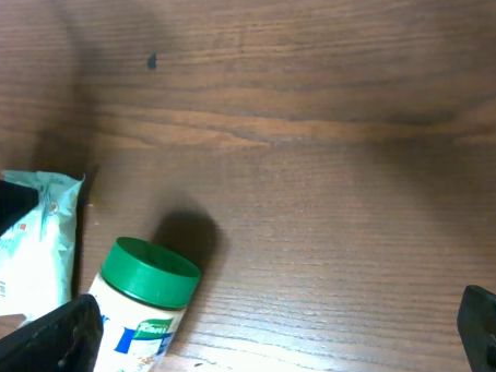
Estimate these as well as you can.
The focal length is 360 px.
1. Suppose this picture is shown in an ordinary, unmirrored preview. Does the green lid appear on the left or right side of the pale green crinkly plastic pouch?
Right.
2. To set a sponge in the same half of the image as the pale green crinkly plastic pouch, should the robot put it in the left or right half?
Left.
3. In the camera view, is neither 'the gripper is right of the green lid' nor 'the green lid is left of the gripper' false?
Yes.
